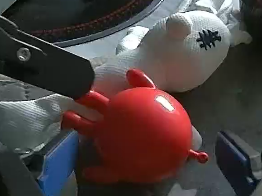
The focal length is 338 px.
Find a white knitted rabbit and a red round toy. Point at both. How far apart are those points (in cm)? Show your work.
White knitted rabbit: pixel (183, 52), depth ≈ 19.7 cm
Red round toy: pixel (142, 137), depth ≈ 15.3 cm
Offset across the image ≈ 4.6 cm
Depth offset = 19.7 − 15.3 = 4.4 cm
Distance = √(offset across the image² + depth offset²) = √(4.6² + 4.4²) = 6.4 cm
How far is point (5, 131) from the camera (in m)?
0.186
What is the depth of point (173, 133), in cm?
15.4
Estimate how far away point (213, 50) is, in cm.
20.4
